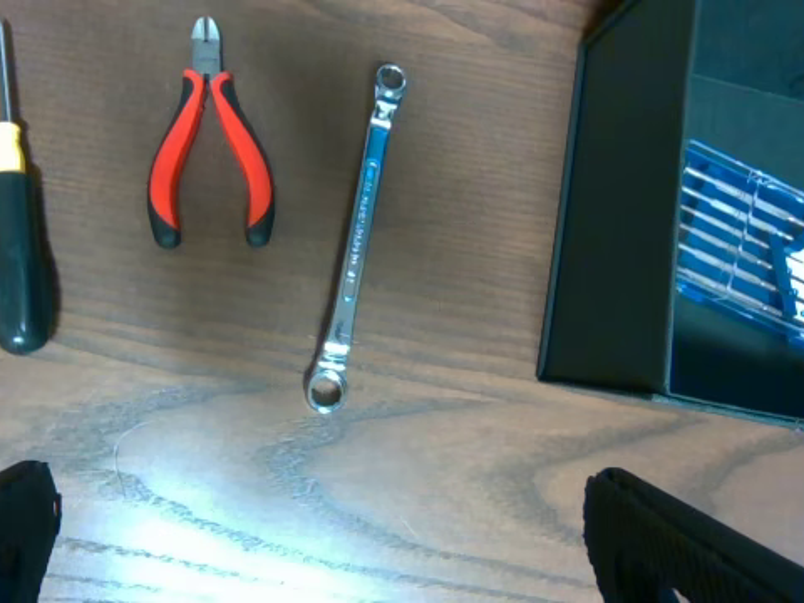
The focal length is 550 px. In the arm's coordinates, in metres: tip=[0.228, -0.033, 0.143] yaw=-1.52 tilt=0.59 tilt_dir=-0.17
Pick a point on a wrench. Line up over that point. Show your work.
Wrench: pixel (325, 386)
Spot straight below the gripper: (271, 415)
Gap right in the image ≈ 0.024 m
Gap up in the image ≈ 0.014 m
Image right, in the arm's axes = (cos(yaw), sin(yaw)) = (cos(-1.52), sin(-1.52)) = (0.051, -0.999)
Image up, in the arm's axes = (-sin(yaw), cos(yaw)) = (0.999, 0.051)
Move = gap right × image right + gap up × image up = 0.024 × (0.051, -0.999) + 0.014 × (0.999, 0.051) = (0.015, -0.023) m
Target = tip + move = (0.228, -0.033) + (0.015, -0.023) = (0.243, -0.056) m
Distance to move = √(0.015² + (-0.023)²) = 0.027 m
Lined up before moving (within 0.02 m)? 0.027 ≥ 0.02, so no
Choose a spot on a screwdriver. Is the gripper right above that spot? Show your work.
Screwdriver: pixel (20, 287)
Spot straight below the gripper: (271, 415)
Gap right in the image ≈ -0.103 m
Gap up in the image ≈ 0.052 m
Image right, in the arm's axes = (cos(yaw), sin(yaw)) = (cos(-1.52), sin(-1.52)) = (0.051, -0.999)
Image up, in the arm's axes = (-sin(yaw), cos(yaw)) = (0.999, 0.051)
Move = gap right × image right + gap up × image up = -0.103 × (0.051, -0.999) + 0.052 × (0.999, 0.051) = (0.047, 0.106) m
Target = tip + move = (0.228, -0.033) + (0.047, 0.106) = (0.275, 0.073) m
Distance to move = √(0.047² + 0.106²) = 0.116 m
Lined up (within 0.02 m)? 0.116 ≥ 0.02, so no
